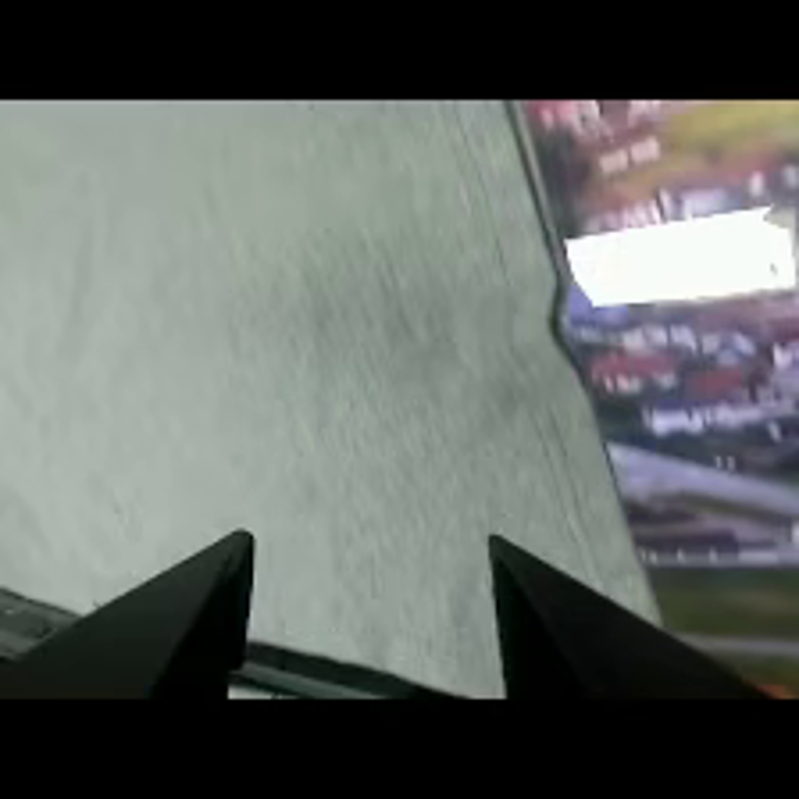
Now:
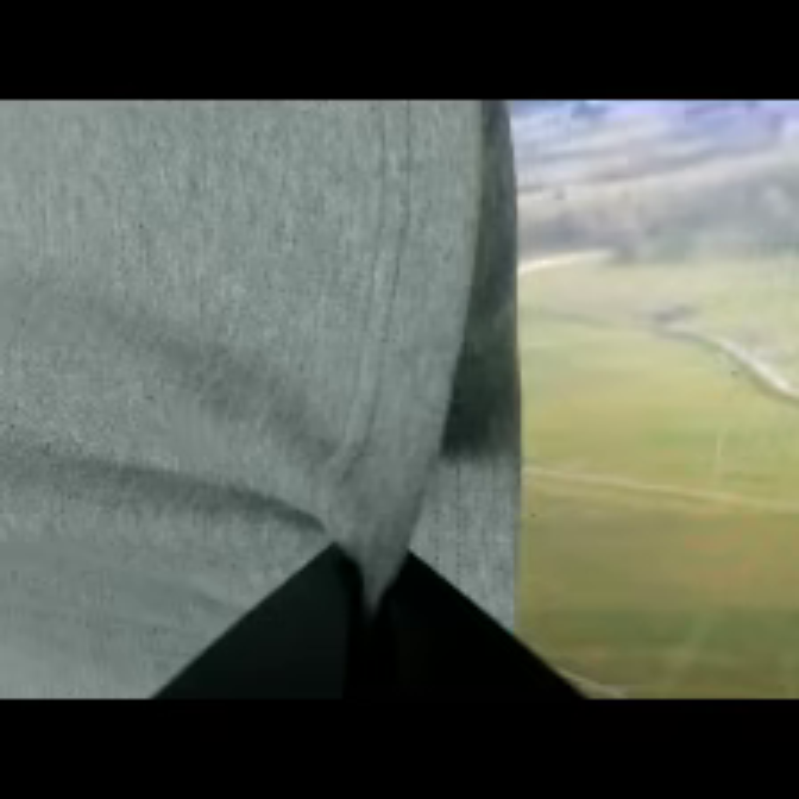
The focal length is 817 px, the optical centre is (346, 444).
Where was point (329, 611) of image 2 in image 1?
on the gripper
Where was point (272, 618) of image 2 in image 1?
on the gripper
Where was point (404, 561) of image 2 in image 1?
on the gripper
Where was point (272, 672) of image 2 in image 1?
on the gripper
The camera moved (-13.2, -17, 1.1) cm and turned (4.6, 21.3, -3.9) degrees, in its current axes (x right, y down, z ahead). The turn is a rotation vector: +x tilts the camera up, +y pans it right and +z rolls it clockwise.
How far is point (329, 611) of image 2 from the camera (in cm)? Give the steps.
Same point in image 1: it moves with the camera, so can't triangulate
Depth ~ 12.5 cm
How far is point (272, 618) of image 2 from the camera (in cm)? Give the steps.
Same point in image 1: it moves with the camera, so can't triangulate
Depth ~ 12.0 cm
